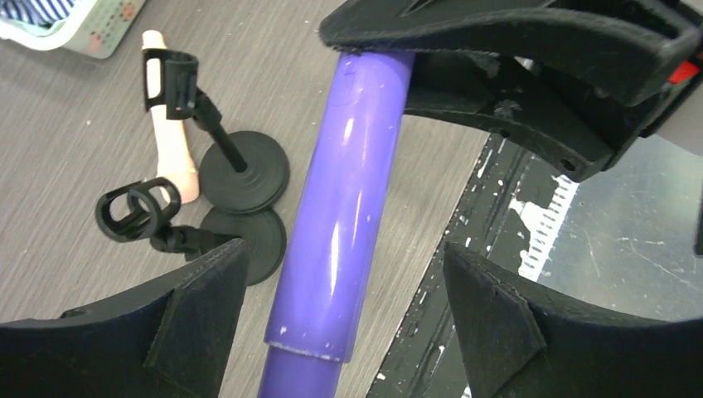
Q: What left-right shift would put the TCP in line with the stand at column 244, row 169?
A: Maybe 13 cm to the left.
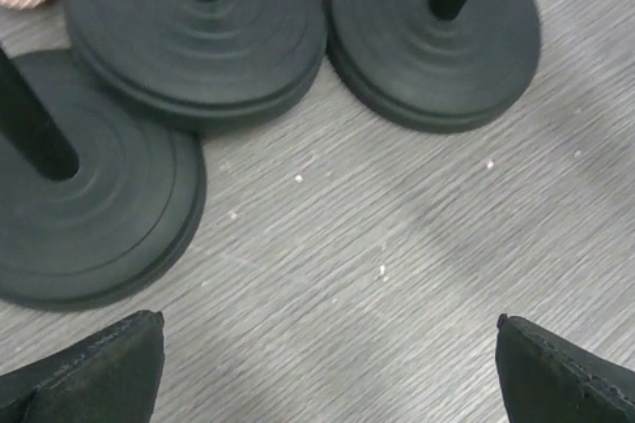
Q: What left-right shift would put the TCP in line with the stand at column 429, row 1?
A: Maybe 5 cm to the right.
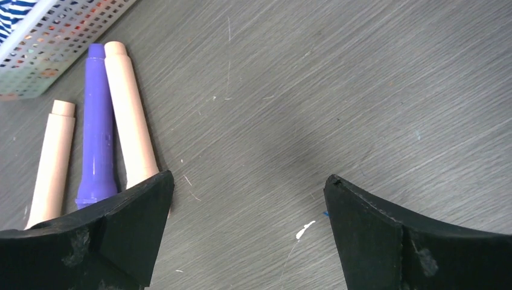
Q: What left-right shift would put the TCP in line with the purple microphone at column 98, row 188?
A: Maybe 19 cm to the left.
